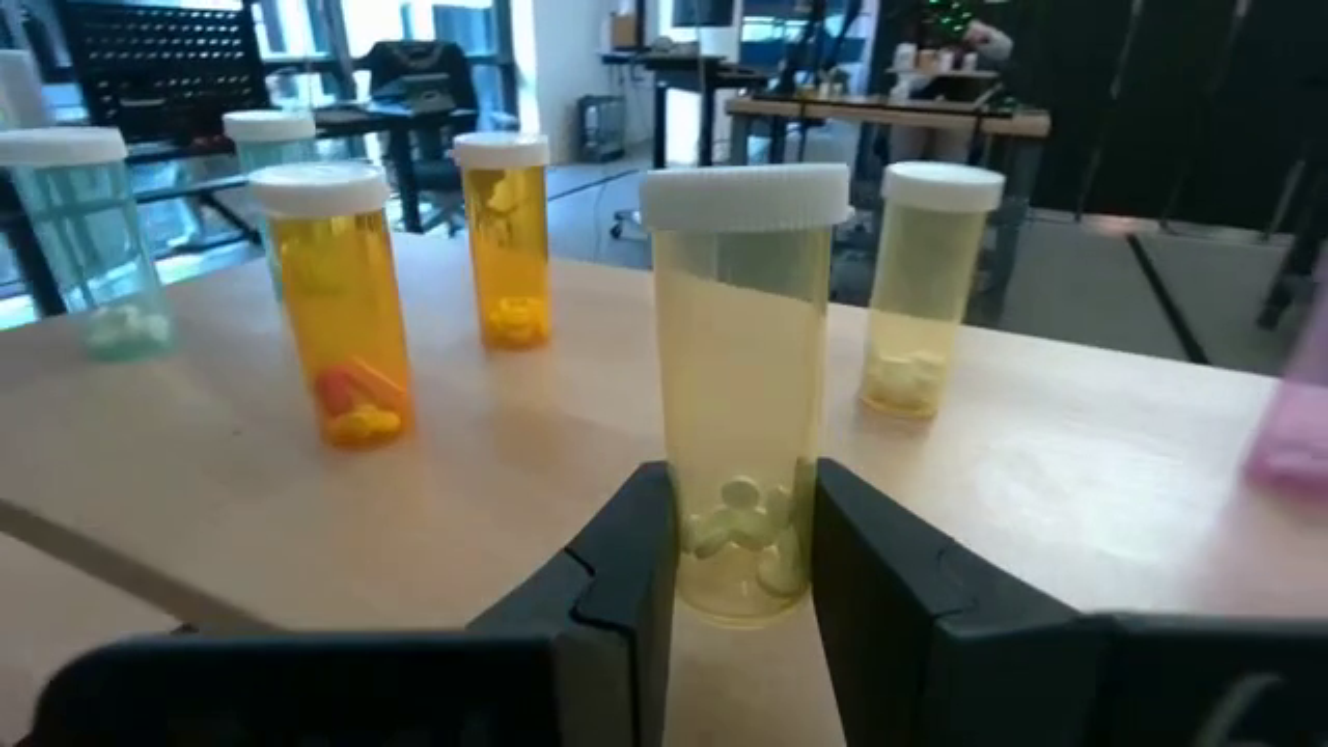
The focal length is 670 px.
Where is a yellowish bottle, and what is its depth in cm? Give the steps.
Position in the image: (501, 156)
Edge pixels: (500, 133), (503, 347)
Apparent size = √((503 − 500)² + (347 − 133)²) = 214 px
True size ≈ 6.3 cm
Distance = focal length × true size ÷ apparent size = 670 × 6.3 ÷ 214 = 19.7 cm
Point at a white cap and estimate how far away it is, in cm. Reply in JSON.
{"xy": [727, 198], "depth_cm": 7.7}
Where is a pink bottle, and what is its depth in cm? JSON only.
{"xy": [1289, 455], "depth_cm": 15.0}
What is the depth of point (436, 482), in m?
0.148
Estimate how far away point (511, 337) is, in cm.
20.8
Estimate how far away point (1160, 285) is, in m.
3.143
